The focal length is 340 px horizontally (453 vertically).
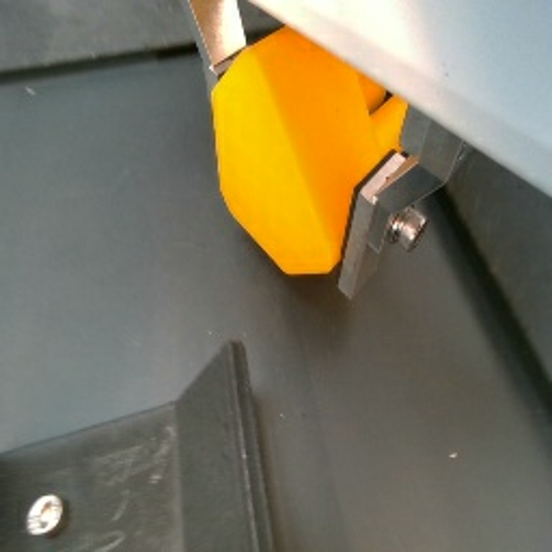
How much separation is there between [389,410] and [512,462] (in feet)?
0.156

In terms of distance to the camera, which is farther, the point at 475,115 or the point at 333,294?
the point at 333,294

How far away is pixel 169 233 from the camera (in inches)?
7.16

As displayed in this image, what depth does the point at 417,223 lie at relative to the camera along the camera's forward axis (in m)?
0.106

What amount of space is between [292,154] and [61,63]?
22.1 cm

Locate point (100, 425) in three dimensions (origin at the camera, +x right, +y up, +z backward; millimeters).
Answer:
(-67, -44, -133)

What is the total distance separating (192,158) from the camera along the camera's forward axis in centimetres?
20.7

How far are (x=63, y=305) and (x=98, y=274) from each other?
0.019m

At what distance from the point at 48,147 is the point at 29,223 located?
1.90 inches

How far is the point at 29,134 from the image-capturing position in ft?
0.722

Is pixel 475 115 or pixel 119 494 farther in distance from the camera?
pixel 119 494

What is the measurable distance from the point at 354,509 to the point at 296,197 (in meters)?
0.089

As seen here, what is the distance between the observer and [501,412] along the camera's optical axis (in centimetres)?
13.8

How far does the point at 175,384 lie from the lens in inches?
5.76

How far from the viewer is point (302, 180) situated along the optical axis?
0.117 m

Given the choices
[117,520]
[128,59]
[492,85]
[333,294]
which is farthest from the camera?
[128,59]

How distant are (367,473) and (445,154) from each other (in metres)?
0.091

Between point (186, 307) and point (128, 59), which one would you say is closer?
point (186, 307)

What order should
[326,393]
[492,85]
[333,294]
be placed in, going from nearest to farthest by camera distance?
1. [492,85]
2. [326,393]
3. [333,294]

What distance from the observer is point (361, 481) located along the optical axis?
5.06 inches

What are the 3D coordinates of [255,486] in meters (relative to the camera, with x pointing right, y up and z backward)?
(-0.004, -0.044, -0.096)

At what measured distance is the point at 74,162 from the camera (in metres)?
0.208

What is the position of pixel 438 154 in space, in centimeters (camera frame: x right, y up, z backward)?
(4.6, 2.5, -9.1)
